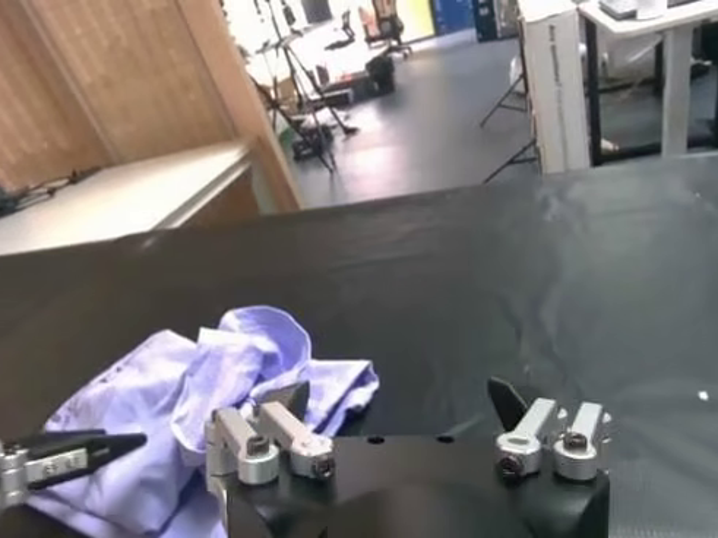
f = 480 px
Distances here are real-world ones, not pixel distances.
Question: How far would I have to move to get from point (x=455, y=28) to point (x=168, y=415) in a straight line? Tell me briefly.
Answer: Looks like 7073 mm.

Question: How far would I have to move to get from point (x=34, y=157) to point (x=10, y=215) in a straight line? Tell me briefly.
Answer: Looks like 492 mm.

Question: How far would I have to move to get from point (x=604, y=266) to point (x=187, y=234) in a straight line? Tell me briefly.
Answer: Looks like 664 mm.

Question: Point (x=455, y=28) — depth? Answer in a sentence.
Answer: I'd say 6431 mm.

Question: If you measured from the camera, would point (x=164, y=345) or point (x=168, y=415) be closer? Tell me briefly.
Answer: Point (x=168, y=415), it seems.

